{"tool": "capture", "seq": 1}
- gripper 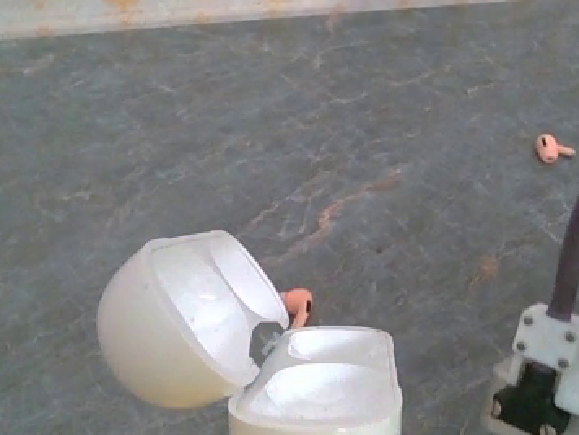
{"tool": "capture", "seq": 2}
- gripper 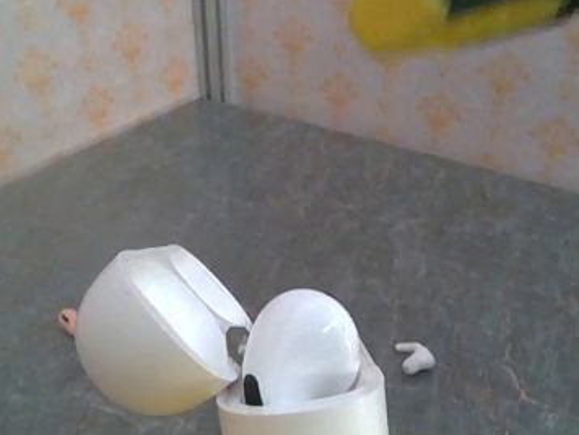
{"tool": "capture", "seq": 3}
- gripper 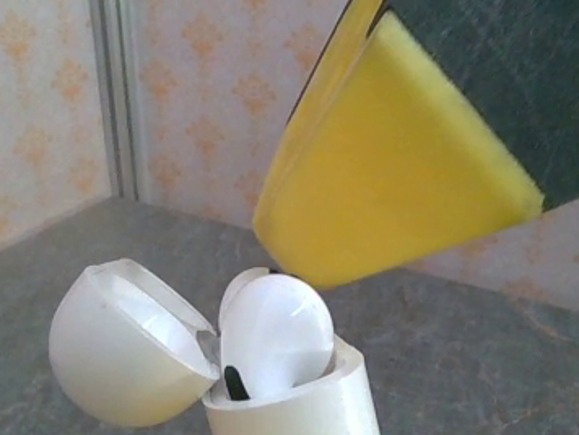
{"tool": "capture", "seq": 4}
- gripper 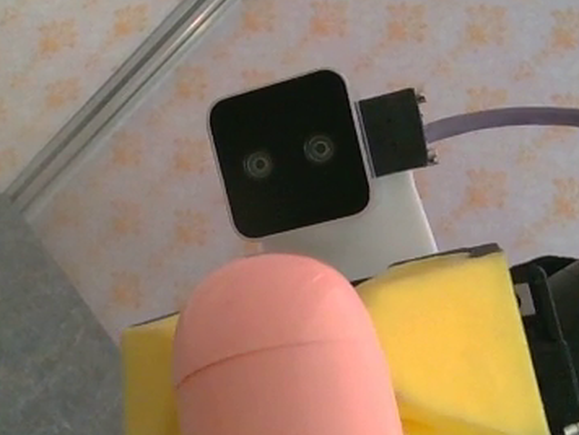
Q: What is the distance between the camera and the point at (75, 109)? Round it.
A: 86 centimeters.
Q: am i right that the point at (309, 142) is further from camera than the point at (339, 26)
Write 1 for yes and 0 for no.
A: 0
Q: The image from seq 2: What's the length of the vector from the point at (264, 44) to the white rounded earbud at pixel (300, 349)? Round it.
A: 86 centimeters.
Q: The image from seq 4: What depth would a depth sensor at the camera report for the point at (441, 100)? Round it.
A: 76 centimeters.
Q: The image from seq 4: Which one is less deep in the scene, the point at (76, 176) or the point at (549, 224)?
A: The point at (549, 224).
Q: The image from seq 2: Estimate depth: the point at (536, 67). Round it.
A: 71 centimeters.
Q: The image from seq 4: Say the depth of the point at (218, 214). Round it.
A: 83 centimeters.
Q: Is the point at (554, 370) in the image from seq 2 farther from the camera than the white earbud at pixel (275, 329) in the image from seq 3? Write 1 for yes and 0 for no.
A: 1
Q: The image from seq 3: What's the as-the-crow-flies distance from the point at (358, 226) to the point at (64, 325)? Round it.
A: 4 centimeters.
